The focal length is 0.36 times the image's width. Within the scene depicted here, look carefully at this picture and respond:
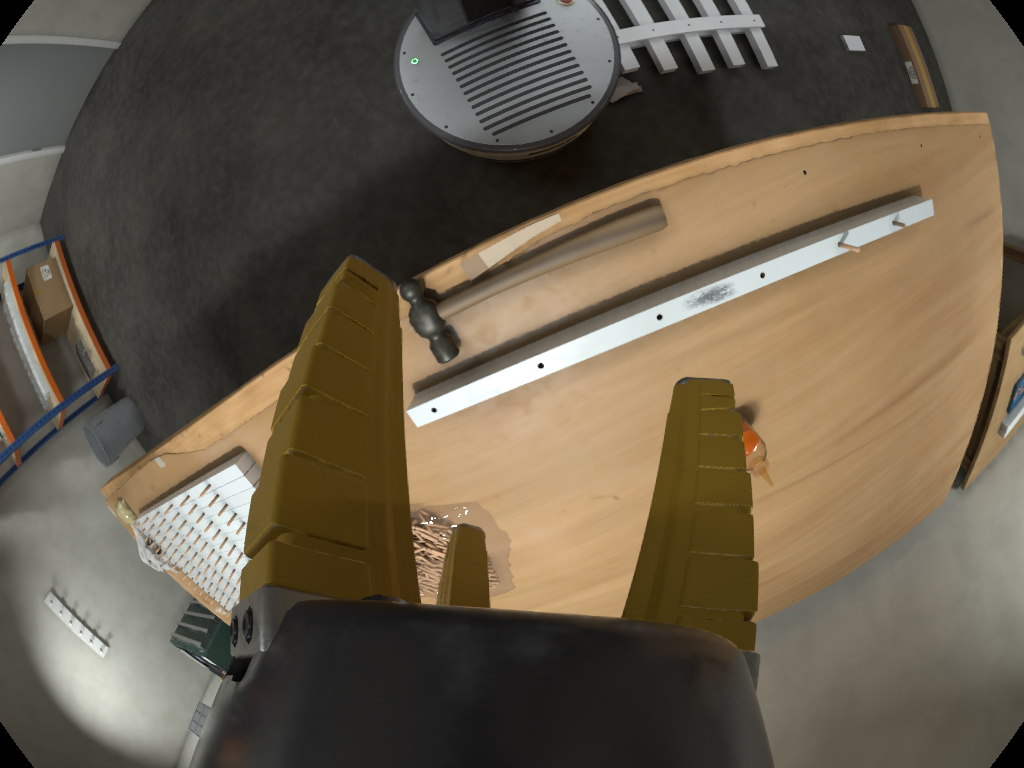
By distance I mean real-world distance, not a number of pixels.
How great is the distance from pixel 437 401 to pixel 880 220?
59.9 cm

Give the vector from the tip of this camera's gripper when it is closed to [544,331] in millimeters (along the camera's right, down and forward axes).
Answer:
(35, -71, 265)

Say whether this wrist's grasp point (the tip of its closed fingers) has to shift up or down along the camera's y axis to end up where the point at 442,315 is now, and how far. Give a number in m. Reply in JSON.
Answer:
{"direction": "up", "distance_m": 0.085}

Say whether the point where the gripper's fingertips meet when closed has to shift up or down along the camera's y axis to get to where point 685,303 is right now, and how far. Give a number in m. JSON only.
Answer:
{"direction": "up", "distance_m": 0.094}

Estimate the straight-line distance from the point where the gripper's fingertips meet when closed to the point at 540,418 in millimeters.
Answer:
320

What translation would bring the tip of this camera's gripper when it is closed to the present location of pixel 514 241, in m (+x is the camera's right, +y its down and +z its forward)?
(0.002, -0.158, 0.220)

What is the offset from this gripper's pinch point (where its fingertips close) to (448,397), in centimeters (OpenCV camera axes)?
(-6.9, 0.1, 26.2)

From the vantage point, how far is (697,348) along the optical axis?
40.0cm

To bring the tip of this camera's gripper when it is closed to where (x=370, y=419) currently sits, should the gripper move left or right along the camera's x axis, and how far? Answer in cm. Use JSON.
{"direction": "left", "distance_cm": 2.6}

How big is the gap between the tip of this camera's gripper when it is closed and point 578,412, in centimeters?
32.2

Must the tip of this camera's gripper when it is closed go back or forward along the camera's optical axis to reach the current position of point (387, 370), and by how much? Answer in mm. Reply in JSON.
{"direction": "back", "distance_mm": 55}

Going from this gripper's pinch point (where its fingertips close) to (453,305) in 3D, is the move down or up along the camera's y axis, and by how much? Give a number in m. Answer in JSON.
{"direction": "up", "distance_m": 0.094}

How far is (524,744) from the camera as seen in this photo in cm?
1.7

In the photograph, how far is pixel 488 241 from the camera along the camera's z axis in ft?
1.181

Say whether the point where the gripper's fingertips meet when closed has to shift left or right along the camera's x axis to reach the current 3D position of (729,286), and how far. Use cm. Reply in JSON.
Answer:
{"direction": "right", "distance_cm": 22.2}

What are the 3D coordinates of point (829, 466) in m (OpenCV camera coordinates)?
(0.575, 0.150, 0.484)

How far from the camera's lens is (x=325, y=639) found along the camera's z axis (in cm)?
2.5

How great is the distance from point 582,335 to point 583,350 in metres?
0.015

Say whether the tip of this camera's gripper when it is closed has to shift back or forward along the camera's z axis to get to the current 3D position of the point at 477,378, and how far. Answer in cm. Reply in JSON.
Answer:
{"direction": "forward", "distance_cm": 25.5}
